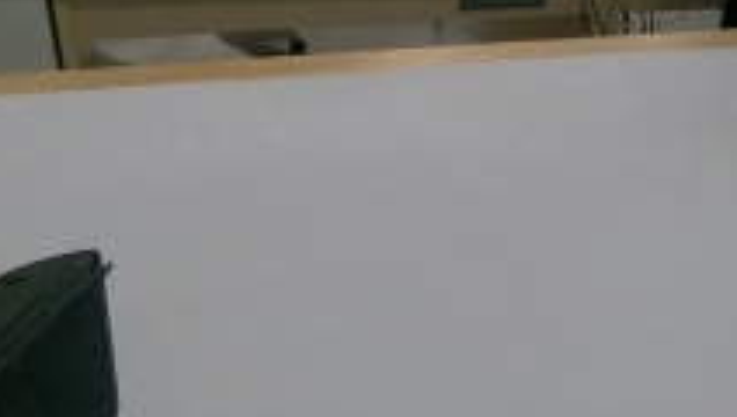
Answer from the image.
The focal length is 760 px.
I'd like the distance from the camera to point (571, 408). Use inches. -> 8.8 inches
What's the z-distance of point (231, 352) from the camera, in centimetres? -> 24.0 centimetres
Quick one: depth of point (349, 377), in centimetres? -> 23.2 centimetres
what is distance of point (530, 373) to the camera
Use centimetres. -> 23.6 centimetres
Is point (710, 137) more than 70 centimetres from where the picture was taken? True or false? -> false
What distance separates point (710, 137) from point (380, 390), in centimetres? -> 27.6 centimetres
